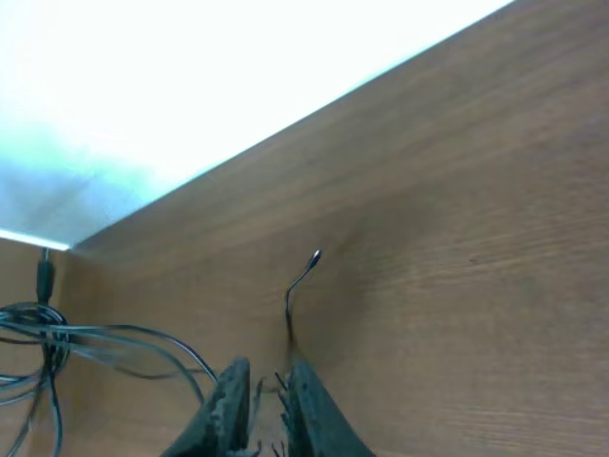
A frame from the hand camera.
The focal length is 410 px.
Find the distance between pixel (72, 217) and the camera. Answer in centimeters. Round it.
85 cm
Straight-line distance, pixel (72, 217) to pixel (232, 404), in centimeters? Round it.
92 cm
Between pixel (466, 372) and pixel (563, 277), how far is it, in centimeters? Round it.
10 cm
Pixel (376, 436) is it farther from camera than pixel (314, 411)?
yep
Range to pixel (563, 277), in centimeters? Round it.
31 cm
pixel (232, 404) or pixel (466, 372) nearer to camera
pixel (232, 404)
20 cm: is pixel (294, 57) farther than that from the camera?
yep
